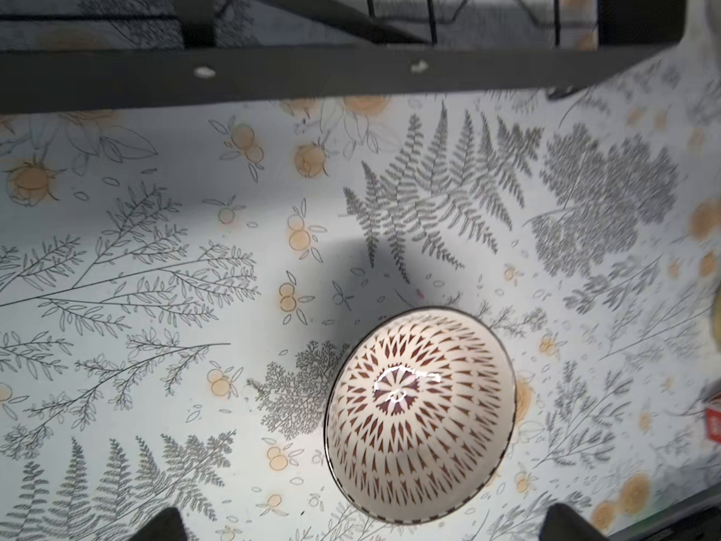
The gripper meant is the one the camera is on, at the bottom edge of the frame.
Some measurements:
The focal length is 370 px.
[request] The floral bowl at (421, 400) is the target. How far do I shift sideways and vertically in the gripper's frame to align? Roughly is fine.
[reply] 4 cm right / 7 cm down
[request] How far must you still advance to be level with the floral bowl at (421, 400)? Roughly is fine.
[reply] 13 cm
